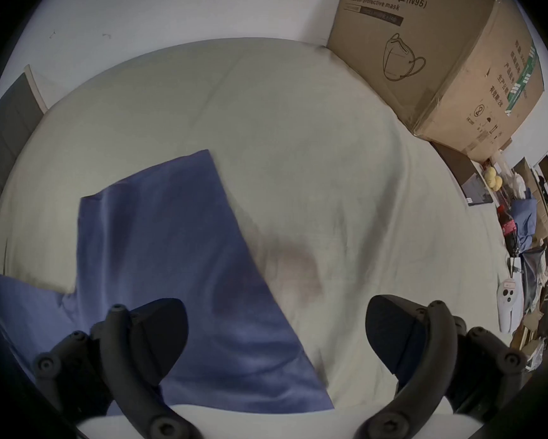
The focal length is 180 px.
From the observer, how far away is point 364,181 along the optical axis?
181 mm

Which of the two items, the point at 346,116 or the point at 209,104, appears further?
the point at 346,116

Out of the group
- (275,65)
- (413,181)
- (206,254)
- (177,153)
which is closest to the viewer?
(206,254)

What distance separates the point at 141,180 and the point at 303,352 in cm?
20.9

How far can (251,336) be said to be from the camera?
10.8cm

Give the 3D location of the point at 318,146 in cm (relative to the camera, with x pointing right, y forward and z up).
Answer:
(5.2, 19.4, 8.5)

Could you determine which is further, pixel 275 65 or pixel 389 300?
pixel 275 65

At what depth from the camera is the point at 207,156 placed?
0.548 feet

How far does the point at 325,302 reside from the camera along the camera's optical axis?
126 millimetres

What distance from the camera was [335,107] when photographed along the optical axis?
0.242 m

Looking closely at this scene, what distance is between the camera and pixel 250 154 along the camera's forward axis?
0.176 meters

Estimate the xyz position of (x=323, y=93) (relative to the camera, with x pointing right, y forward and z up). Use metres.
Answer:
(0.085, 0.257, 0.219)

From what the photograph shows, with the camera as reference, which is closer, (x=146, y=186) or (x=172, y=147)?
(x=146, y=186)

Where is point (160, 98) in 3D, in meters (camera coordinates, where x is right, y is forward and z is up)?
(-0.186, 0.210, 0.192)

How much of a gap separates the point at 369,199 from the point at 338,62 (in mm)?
505

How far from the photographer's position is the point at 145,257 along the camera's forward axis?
12.0 cm

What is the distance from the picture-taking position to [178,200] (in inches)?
5.67

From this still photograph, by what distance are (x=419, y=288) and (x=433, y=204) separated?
12.7cm

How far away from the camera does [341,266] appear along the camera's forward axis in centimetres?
14.0

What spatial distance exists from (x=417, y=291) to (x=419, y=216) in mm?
93

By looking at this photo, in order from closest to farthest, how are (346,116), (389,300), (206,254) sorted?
(389,300)
(206,254)
(346,116)

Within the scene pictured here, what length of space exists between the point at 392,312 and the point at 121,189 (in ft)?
0.770

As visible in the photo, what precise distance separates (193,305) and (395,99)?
496mm
